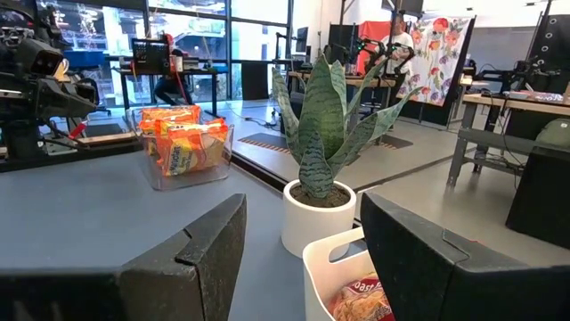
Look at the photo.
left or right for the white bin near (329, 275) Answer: Right
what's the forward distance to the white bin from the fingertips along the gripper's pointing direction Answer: 12.9 centimeters
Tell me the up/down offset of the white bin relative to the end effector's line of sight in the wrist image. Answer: Down by 15.2 centimeters
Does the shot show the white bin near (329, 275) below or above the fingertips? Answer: Below
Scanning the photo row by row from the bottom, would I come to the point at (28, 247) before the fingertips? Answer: Yes
